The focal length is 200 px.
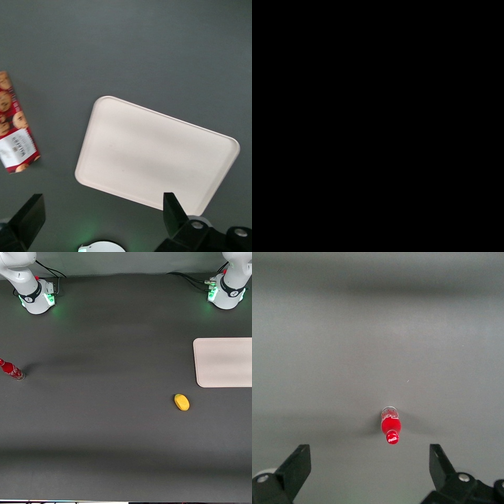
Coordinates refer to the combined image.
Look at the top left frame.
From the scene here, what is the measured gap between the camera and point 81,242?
64.6cm

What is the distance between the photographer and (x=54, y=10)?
45.0cm

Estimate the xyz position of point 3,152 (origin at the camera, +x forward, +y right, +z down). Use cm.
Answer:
(47.0, -29.2, 6.4)

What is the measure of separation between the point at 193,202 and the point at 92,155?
0.316 meters

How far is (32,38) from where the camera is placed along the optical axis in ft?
1.536

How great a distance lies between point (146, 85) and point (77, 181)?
0.328m

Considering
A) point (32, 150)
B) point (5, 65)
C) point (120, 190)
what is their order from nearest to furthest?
point (5, 65), point (32, 150), point (120, 190)

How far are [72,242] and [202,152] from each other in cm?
50.1

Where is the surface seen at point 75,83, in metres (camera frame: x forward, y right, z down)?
(0.495, -0.125, -0.105)

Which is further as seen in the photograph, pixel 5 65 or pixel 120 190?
pixel 120 190

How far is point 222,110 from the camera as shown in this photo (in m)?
0.501

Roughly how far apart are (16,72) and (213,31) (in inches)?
18.43

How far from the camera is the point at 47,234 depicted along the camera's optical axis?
644 mm

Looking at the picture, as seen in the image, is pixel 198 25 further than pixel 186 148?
No

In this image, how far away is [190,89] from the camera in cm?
49.0

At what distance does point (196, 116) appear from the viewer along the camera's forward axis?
508 millimetres

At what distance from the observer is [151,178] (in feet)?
1.852
